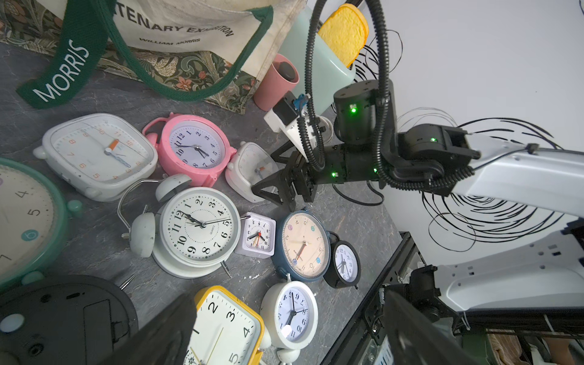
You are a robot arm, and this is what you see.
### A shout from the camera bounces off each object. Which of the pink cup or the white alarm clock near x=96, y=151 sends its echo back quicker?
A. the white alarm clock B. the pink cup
A

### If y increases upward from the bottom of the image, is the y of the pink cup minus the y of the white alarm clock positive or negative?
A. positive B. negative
A

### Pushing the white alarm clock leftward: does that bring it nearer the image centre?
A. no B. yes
A

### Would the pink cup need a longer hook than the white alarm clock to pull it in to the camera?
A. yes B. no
A

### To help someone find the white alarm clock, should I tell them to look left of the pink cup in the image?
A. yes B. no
A

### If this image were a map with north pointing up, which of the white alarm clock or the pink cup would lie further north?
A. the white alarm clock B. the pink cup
B

